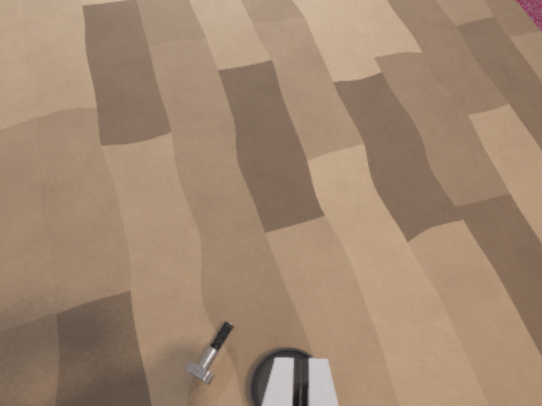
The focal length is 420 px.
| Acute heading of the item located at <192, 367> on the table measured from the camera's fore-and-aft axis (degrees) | 28 |
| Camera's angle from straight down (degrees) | 30 |
